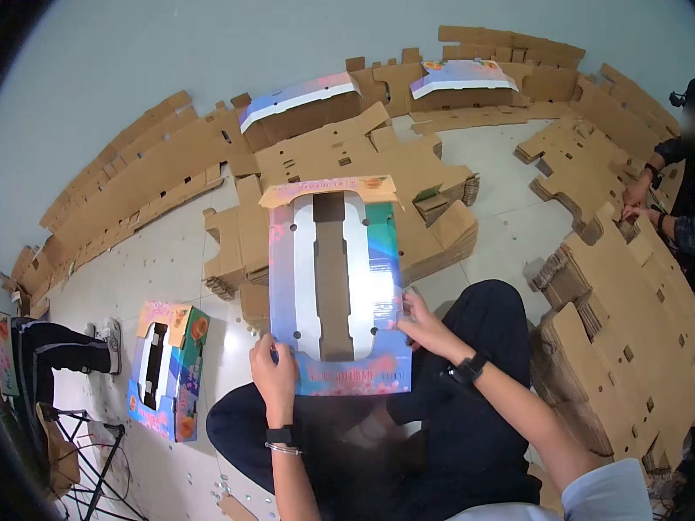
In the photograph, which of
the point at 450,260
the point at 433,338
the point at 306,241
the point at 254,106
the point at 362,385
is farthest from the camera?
the point at 254,106

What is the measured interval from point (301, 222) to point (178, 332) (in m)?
0.492

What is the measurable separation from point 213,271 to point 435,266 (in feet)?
1.957

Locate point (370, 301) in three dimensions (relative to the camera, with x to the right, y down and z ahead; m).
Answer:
(0.039, 0.072, 0.461)

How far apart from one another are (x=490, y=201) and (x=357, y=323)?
604 mm

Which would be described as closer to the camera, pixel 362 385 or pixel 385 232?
pixel 362 385

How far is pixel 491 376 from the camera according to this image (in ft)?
1.041

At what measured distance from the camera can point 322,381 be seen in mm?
430

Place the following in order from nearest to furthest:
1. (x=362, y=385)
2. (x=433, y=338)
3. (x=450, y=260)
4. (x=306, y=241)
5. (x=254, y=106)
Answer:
(x=433, y=338) → (x=362, y=385) → (x=306, y=241) → (x=450, y=260) → (x=254, y=106)

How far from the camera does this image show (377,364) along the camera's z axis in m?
0.424

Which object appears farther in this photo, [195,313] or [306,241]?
[195,313]

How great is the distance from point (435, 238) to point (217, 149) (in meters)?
1.022

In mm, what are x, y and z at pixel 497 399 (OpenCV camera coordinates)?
(215, 209, 308)

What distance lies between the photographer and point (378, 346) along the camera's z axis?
1.388 ft

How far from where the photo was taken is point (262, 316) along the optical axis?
1.906 ft

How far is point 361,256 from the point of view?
0.482 m

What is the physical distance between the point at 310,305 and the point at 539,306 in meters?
0.596

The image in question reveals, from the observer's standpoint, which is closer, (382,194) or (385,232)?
(382,194)

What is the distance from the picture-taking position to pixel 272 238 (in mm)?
500

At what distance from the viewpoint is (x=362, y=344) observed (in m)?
0.446

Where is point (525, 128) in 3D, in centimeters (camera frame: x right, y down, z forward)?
(83.3, -63.4, 94.3)

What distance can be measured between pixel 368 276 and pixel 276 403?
0.880 ft

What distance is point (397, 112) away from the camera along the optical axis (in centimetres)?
106.1
